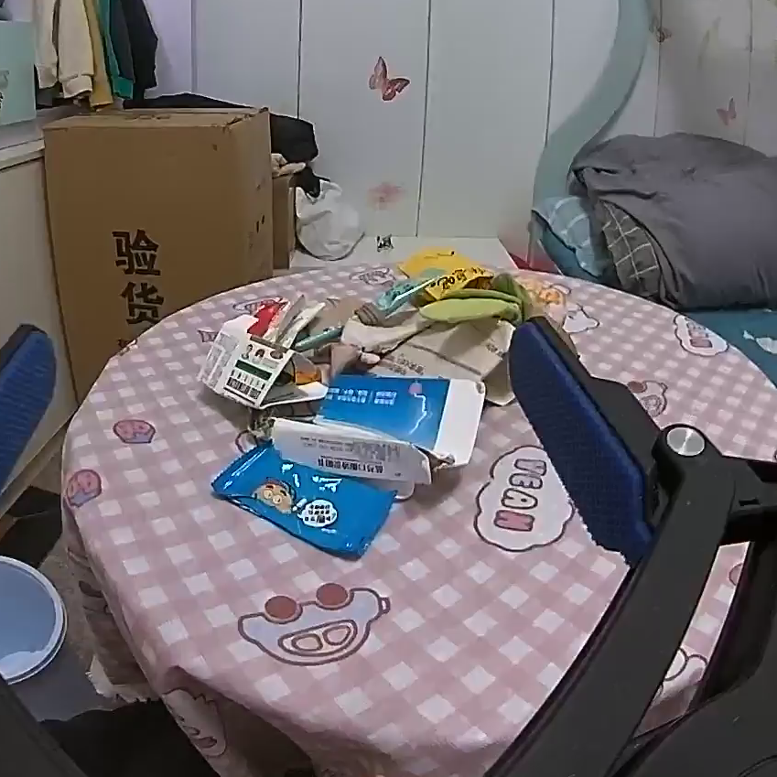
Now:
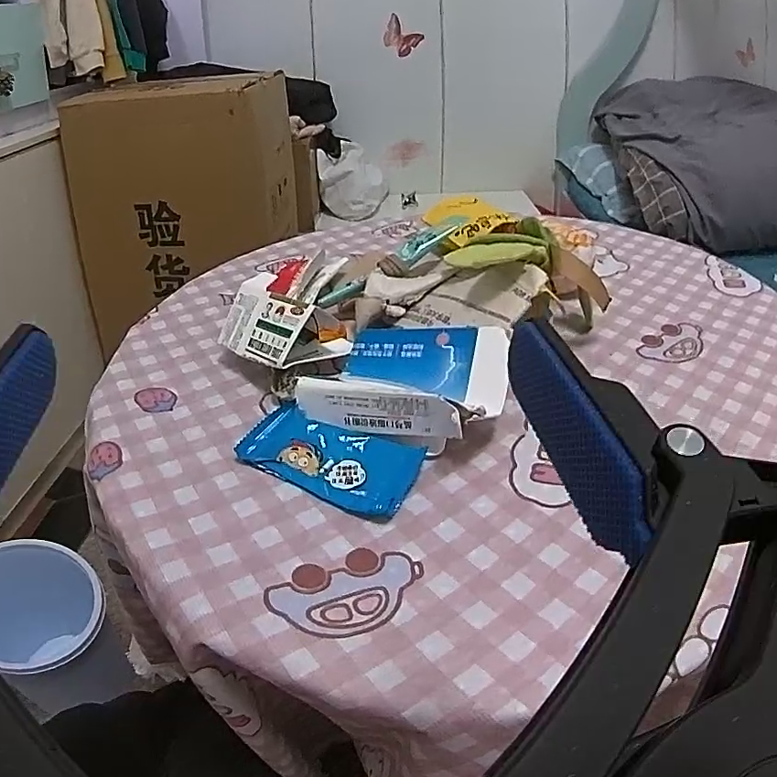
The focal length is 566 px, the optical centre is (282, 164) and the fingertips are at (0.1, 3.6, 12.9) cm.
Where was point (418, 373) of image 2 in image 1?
[391, 420]
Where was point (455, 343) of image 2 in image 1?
[427, 393]
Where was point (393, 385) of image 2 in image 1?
[365, 431]
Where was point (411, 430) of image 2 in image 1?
[382, 474]
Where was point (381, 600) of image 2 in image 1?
[349, 632]
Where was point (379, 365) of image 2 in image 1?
[352, 410]
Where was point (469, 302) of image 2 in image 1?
[442, 354]
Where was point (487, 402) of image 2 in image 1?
[455, 451]
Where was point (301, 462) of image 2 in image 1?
[275, 500]
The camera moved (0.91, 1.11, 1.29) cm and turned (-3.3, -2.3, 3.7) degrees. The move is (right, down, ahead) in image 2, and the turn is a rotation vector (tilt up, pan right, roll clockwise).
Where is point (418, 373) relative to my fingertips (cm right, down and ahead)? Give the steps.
Match in image 1: (391, 420)
Lens distortion: too large to triangulate
Depth by eye ≈ 32.6 cm
Right of the camera ≈ 8.5 cm
Down from the camera ≈ 13.0 cm
From the fingertips = (right, down, depth) - fingertips = (8.5, 13.0, 32.6) - (0.1, 3.6, 12.9) = (8.4, 9.4, 19.7) cm
Between the fingers? no
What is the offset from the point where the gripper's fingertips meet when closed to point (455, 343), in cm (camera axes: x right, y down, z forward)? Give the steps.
Match in image 1: (427, 393)
Lens distortion: too large to triangulate
Depth by eye ≈ 32.4 cm
Right of the camera ≈ 10.6 cm
Down from the camera ≈ 11.0 cm
From the fingertips = (right, down, depth) - fingertips = (10.6, 11.0, 32.4) - (0.1, 3.6, 12.9) = (10.5, 7.4, 19.5) cm
Between the fingers? no
